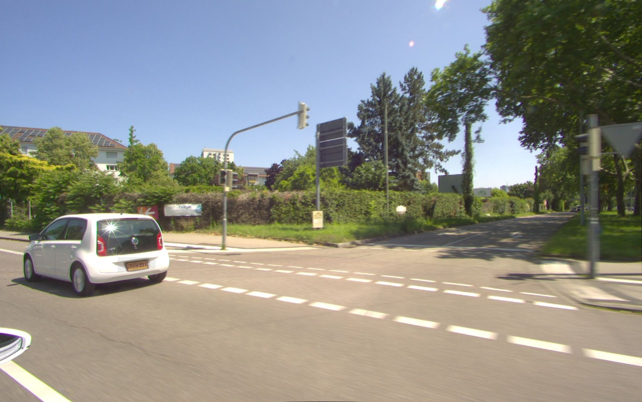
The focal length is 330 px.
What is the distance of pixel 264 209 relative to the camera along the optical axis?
20558 mm

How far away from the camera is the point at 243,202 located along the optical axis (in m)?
20.2

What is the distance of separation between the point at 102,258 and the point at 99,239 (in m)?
0.34

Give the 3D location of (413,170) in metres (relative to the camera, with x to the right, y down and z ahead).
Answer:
(9.84, -3.82, 35.21)

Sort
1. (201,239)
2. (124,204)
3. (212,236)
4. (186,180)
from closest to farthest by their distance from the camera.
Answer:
(201,239) < (212,236) < (124,204) < (186,180)

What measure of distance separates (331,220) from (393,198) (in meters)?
7.65

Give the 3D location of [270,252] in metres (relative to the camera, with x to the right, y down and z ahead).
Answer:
(-2.01, 1.70, 12.96)

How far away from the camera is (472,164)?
40.2 metres

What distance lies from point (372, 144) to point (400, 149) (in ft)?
8.62

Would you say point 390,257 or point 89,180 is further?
point 89,180

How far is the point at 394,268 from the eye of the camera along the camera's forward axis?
347 inches

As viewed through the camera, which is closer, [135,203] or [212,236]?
[212,236]

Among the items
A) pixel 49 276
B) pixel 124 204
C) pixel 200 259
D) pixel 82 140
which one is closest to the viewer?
pixel 49 276

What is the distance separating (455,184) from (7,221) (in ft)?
150

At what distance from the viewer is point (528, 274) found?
8.03 m

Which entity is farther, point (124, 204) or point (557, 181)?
point (557, 181)

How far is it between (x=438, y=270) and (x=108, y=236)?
7.36 metres

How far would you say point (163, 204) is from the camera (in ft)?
65.3

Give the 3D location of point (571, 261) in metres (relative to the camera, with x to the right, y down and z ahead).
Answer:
(7.39, 1.53, 9.70)

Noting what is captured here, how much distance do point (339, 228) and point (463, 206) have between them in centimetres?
2763

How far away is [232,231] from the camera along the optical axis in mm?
18025

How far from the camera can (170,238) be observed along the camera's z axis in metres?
6.57

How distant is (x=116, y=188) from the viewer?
21174 millimetres
